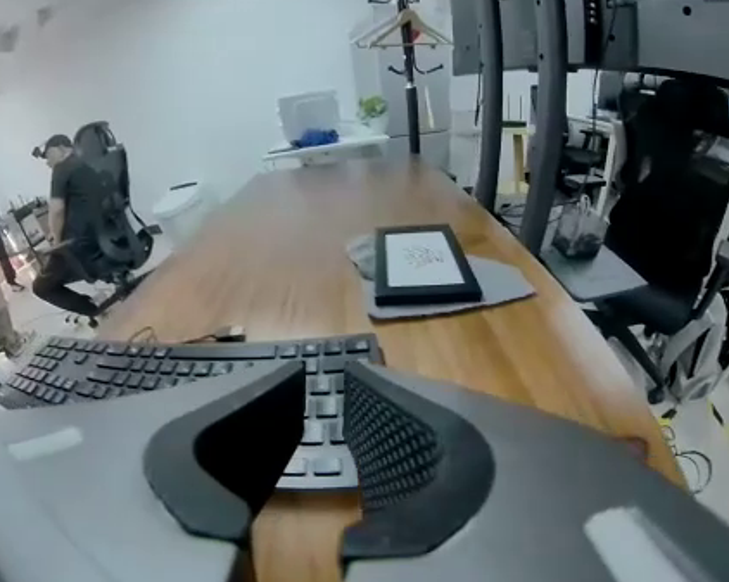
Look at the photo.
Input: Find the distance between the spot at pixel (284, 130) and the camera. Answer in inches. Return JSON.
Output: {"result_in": 41.3}
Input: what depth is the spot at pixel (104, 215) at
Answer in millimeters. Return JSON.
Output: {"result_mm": 922}
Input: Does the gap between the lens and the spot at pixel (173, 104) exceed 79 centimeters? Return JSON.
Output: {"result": true}
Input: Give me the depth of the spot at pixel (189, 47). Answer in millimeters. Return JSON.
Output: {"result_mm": 1153}
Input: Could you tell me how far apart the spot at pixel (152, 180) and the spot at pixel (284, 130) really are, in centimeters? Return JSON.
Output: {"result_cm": 165.8}
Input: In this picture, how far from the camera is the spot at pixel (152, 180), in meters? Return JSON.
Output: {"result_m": 1.721}
